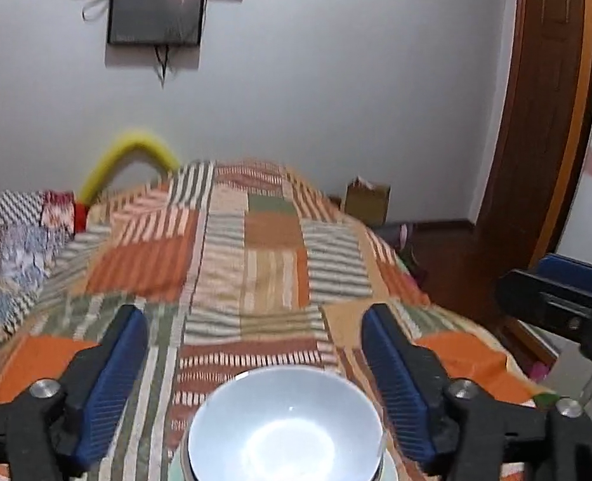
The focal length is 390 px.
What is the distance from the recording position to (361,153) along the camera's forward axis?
79.59 inches

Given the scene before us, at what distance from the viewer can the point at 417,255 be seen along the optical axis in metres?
2.139

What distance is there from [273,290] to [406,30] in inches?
68.68

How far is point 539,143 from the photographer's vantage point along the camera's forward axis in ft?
6.232

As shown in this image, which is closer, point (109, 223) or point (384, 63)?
point (109, 223)

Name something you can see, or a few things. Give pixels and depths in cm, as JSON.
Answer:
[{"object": "patchwork bed", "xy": [256, 246], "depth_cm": 74.2}, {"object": "white bowl", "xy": [283, 443], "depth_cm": 30.0}]

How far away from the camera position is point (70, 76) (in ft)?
4.427

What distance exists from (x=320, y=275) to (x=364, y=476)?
47.9 cm

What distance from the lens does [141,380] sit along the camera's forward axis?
407 mm

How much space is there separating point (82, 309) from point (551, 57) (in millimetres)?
2441

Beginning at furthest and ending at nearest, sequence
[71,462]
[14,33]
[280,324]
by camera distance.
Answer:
[14,33], [280,324], [71,462]

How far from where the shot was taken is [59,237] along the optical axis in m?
0.967

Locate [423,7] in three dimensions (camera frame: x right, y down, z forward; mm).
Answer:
(721, -1224, 1749)

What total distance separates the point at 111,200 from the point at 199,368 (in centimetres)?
75.2

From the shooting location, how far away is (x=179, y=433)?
342mm

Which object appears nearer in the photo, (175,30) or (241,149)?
(175,30)

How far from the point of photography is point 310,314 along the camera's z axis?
22.36 inches

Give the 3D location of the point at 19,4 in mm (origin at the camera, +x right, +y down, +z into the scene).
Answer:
(-1147, -986, 1108)
